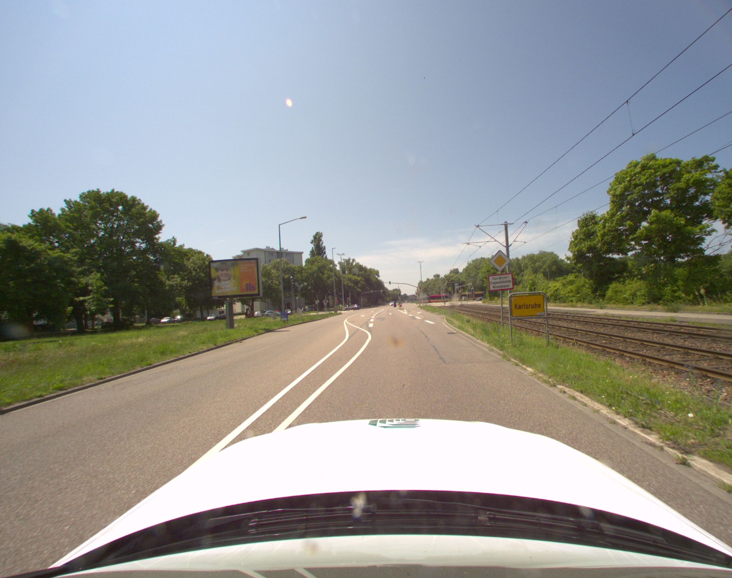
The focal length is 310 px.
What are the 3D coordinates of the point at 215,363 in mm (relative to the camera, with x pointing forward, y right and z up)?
(9696, -4476, -2226)

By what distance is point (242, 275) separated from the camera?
940 inches

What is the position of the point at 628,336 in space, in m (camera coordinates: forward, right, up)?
(9.07, 8.23, -1.45)

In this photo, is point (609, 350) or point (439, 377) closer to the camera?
point (439, 377)

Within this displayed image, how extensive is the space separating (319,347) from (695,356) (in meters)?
10.6

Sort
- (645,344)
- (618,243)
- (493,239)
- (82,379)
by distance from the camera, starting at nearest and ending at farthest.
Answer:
(82,379), (645,344), (493,239), (618,243)

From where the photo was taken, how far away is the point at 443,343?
10655 mm

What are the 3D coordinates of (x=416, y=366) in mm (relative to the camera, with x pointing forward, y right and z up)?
(7053, 1177, -1779)

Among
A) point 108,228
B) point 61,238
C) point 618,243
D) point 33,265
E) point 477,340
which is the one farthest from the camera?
point 108,228

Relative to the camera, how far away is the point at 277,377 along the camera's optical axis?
668 centimetres

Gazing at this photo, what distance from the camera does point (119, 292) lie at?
4486cm

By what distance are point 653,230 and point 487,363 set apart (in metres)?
23.4

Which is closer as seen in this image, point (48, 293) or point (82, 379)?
point (82, 379)

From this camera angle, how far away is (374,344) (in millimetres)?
11484

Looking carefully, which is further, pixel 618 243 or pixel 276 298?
pixel 276 298

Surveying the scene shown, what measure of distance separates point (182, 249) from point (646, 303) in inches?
2422

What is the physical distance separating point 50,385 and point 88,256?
47668 mm

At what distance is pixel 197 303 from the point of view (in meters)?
63.6

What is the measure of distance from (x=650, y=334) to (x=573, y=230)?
87.1 feet

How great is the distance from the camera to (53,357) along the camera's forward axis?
11.2m

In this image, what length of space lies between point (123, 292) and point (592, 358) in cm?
5615

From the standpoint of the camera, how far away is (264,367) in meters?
8.16

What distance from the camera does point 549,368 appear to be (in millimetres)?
5670
